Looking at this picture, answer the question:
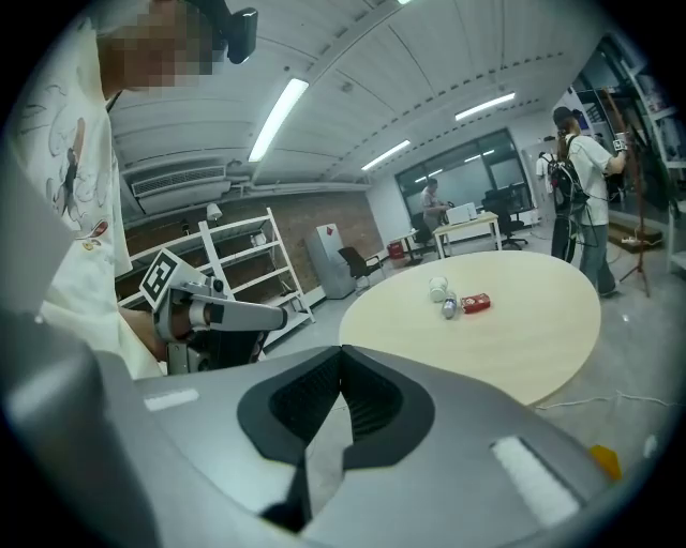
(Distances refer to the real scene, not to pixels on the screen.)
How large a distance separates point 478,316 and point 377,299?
18.70 inches

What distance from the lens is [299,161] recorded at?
2.864 m

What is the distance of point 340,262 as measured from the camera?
11.056 feet

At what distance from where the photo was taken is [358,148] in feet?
9.933

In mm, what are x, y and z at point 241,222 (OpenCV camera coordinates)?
(-1458, -683, 2090)

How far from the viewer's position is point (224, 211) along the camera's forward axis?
249.3cm

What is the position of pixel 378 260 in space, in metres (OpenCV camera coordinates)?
(0.707, -0.166, 3.108)

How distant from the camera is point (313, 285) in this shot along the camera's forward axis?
360.5 centimetres

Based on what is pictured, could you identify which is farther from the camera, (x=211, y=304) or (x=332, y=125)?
(x=332, y=125)

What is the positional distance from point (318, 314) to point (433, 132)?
16.788ft

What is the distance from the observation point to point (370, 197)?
5532 mm

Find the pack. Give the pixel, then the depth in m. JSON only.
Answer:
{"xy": [476, 304], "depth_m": 0.413}

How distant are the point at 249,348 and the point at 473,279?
0.802 meters

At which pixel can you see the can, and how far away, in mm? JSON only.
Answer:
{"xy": [450, 308], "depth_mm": 439}

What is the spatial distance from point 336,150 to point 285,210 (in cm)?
167.2

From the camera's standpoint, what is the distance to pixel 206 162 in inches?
67.10

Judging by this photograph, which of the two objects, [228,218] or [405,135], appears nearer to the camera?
[228,218]

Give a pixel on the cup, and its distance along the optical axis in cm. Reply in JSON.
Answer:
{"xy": [436, 290], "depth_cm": 55.3}

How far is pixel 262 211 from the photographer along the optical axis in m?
2.990

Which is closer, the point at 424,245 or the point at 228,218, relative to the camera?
the point at 228,218
